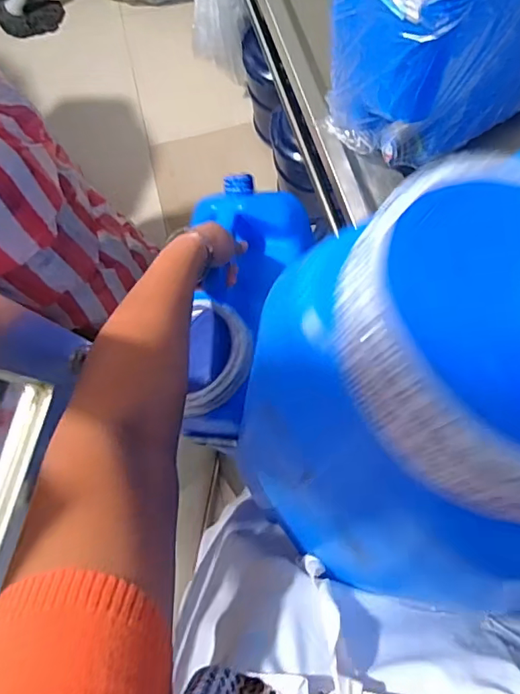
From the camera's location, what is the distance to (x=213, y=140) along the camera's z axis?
1.52 metres

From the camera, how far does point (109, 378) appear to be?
333 millimetres

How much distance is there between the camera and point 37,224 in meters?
0.81

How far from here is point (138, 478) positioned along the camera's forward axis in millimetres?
308

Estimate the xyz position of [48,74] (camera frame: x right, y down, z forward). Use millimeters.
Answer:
(-753, -992, 1748)

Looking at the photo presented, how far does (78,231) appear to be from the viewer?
960 millimetres

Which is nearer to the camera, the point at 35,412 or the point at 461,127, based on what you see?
the point at 35,412

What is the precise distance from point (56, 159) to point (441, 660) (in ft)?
2.94

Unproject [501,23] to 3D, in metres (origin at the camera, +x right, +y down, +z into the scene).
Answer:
(0.207, -0.278, 0.360)

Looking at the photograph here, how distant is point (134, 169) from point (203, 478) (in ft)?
4.79

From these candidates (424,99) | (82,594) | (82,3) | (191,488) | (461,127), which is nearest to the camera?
(82,594)

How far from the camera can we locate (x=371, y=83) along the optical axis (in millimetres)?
449

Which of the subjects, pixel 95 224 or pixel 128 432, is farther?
pixel 95 224

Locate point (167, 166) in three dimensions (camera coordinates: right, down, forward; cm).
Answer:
(-29.0, -59.3, 155.3)

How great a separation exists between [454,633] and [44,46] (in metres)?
2.12

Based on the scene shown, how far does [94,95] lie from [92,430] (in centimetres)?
189.8

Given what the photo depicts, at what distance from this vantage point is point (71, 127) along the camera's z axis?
1.84 metres

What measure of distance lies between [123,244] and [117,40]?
117.5cm

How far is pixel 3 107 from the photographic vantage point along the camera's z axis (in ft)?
2.43

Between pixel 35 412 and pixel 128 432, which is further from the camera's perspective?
pixel 35 412

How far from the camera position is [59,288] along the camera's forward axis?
38.87 inches

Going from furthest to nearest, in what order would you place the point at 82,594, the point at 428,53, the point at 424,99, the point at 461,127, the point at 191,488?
the point at 191,488
the point at 461,127
the point at 424,99
the point at 428,53
the point at 82,594

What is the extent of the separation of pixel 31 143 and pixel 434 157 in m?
0.62
